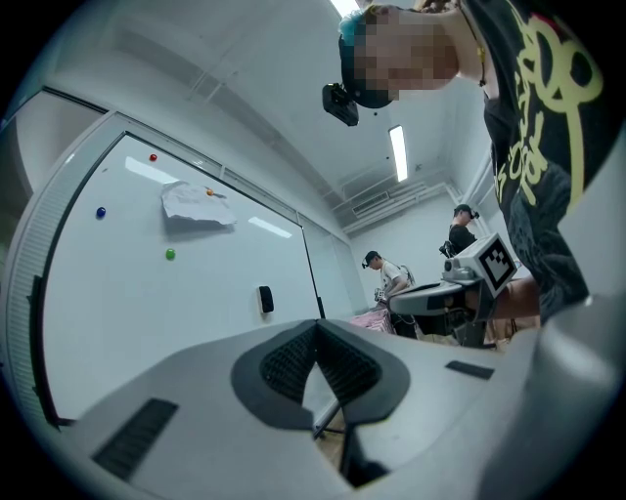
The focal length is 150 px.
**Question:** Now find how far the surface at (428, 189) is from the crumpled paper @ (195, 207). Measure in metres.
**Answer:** around 3.92 metres

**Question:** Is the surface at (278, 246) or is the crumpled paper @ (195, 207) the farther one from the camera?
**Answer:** the surface at (278, 246)

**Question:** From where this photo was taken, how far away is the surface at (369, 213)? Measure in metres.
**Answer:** around 3.22 metres

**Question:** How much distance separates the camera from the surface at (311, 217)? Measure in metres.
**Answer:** around 2.08 metres

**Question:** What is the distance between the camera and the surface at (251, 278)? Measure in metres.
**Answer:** around 0.54 metres

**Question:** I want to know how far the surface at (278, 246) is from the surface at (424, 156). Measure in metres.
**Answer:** around 3.38 metres

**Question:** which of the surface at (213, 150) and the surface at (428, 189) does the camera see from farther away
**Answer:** the surface at (428, 189)

